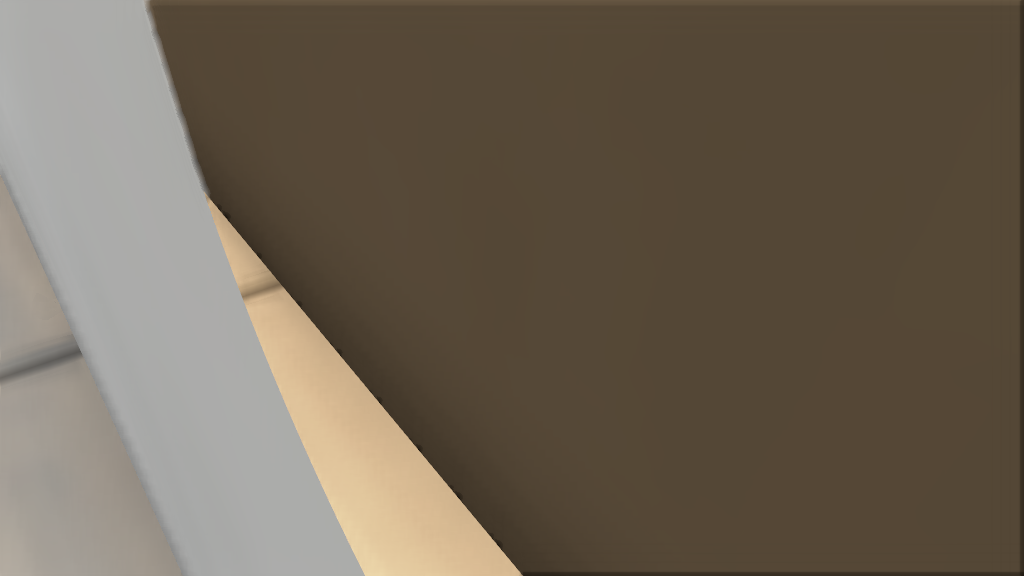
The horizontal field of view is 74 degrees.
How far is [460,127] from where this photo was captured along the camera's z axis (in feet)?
0.32

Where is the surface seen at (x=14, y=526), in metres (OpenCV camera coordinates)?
(-0.093, 0.044, 0.127)

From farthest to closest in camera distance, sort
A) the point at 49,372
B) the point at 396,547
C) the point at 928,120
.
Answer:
the point at 49,372 > the point at 396,547 > the point at 928,120

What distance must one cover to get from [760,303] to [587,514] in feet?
0.17

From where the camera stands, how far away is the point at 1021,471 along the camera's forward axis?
0.173ft

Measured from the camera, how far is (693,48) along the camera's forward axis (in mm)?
63

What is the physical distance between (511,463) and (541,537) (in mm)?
14

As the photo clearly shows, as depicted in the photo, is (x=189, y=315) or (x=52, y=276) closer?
(x=189, y=315)

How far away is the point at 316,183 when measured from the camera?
14.6 centimetres

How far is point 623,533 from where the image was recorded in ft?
0.32

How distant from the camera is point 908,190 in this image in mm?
52

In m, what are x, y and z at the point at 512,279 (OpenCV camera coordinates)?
(0.000, -0.001, 0.099)

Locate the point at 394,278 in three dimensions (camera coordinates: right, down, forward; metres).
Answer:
(-0.022, -0.002, 0.131)

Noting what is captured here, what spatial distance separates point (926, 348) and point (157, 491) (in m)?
0.09

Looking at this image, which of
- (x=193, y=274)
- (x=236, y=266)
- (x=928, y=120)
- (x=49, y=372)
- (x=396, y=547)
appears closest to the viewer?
(x=193, y=274)

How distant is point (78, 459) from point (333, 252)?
2.61 inches

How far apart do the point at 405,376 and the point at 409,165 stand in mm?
49

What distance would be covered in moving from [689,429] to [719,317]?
0.02m

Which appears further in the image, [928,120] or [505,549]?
[505,549]

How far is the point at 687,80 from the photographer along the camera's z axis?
2.54 inches

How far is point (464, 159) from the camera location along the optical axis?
0.10 m

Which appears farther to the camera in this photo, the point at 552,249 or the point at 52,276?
the point at 52,276

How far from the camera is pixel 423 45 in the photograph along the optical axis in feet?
0.32
